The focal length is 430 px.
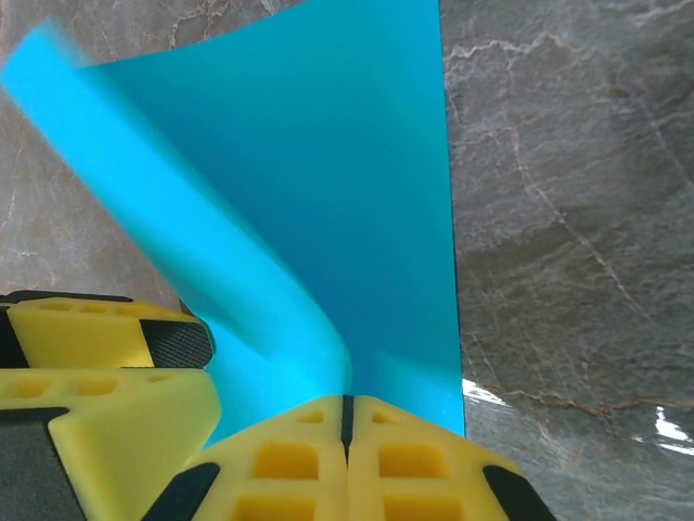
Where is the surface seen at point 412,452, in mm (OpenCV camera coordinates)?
(10, 32, 69)

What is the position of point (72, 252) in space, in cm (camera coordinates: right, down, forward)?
(-14.2, -0.2, 21.3)

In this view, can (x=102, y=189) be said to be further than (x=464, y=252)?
Yes

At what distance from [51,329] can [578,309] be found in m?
0.152

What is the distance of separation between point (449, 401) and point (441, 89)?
0.070 metres

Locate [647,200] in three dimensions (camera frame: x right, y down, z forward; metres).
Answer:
(0.048, -0.009, 0.069)

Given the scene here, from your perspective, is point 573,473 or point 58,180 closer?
point 573,473

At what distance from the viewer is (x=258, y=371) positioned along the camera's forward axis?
142 millimetres

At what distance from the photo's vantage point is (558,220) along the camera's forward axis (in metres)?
0.077

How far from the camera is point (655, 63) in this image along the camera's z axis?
6.4 cm

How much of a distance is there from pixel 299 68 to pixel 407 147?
3.3 cm

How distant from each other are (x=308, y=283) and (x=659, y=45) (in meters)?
0.088

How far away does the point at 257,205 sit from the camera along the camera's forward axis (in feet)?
0.390

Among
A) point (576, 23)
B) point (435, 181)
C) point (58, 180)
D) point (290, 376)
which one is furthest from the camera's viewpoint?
point (58, 180)

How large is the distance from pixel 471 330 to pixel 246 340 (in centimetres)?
7.8

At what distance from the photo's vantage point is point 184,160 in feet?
0.435

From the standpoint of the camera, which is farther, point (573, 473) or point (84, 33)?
point (84, 33)

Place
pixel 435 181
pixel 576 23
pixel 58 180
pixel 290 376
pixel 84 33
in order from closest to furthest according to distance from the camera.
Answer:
pixel 576 23
pixel 435 181
pixel 290 376
pixel 84 33
pixel 58 180

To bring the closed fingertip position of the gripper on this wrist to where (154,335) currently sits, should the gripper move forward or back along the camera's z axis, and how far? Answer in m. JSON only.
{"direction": "forward", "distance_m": 0.053}

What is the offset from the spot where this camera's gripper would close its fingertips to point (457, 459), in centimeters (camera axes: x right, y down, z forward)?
(1.6, -0.4, -2.8)

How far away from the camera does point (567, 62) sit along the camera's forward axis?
7.0cm

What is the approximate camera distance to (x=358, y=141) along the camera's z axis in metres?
0.095

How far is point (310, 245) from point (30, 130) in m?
0.180

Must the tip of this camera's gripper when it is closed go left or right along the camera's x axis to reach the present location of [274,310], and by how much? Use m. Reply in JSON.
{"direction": "left", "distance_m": 0.023}

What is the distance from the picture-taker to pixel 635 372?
77 mm

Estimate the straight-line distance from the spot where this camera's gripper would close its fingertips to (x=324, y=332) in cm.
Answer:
2.9

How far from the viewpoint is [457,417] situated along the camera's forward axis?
0.102 meters
